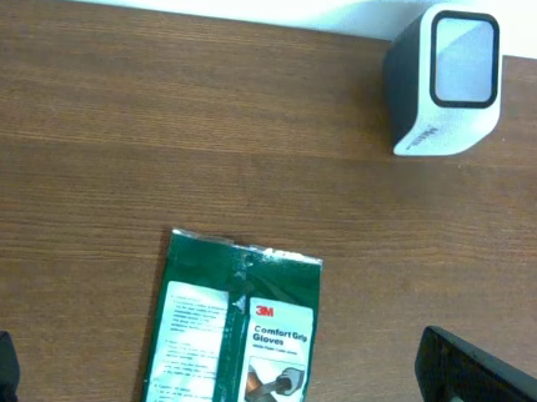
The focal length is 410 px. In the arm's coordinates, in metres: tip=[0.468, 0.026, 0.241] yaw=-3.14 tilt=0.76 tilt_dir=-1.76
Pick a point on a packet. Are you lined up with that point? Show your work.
Packet: pixel (231, 347)
Going straight down, the gripper lands at: (162, 335)
Error right in the picture ~ 0.058 m
Error up in the picture ~ -0.009 m
Picture right, in the arm's axes = (cos(yaw), sin(yaw)) = (cos(-3.14), sin(-3.14)) = (-1.000, -0.002)
Picture up, in the arm's axes = (-sin(yaw), cos(yaw)) = (0.002, -1.000)
Move = error right * picture right + error up * picture up = 0.058 * (-1.000, -0.002) + (-0.009) * (0.002, -1.000) = (-0.058, 0.009) m
Goal = tip + move = (0.468, 0.026) + (-0.058, 0.009) = (0.410, 0.035) m
Length of the move = sqrt((-0.058)**2 + 0.009**2) = 0.059 m
Lined up (within 0.02 m)? 0.059 >= 0.02, so no
